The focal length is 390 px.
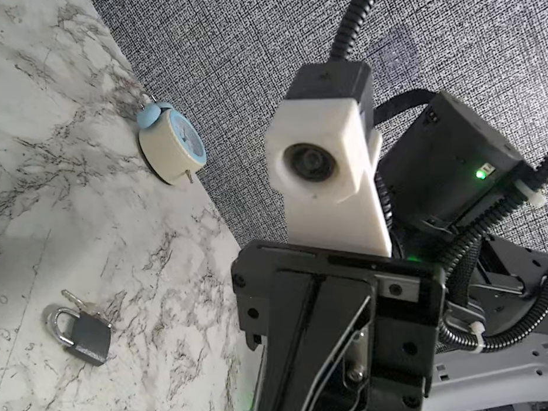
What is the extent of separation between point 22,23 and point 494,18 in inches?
23.62

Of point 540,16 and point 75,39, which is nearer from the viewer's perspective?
point 75,39

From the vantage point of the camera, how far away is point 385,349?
0.19 metres

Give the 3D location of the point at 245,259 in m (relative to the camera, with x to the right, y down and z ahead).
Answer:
(-0.015, 0.027, 0.201)

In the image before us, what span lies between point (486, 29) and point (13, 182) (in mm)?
622

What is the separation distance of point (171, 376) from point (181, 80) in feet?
1.50

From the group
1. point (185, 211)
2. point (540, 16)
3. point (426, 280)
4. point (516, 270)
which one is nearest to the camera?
point (426, 280)

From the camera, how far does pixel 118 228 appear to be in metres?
0.39

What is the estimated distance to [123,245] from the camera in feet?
1.26

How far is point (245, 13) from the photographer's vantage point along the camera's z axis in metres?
0.62

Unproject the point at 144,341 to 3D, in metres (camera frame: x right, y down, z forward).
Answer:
(-0.121, 0.119, 0.351)

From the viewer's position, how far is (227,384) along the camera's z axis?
0.44 m

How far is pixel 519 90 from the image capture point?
62.1cm

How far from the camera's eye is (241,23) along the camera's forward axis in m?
0.62

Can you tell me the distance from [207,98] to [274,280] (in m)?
0.53

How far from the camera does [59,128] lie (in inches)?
14.86

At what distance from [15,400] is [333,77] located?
0.25 metres

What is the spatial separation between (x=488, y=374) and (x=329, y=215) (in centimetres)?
33.8

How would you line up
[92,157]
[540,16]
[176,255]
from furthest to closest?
1. [540,16]
2. [176,255]
3. [92,157]

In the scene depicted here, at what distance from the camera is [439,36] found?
0.61 metres

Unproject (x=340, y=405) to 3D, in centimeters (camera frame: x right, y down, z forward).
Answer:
(2.9, 8.3, 17.2)

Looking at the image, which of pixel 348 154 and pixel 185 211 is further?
pixel 185 211
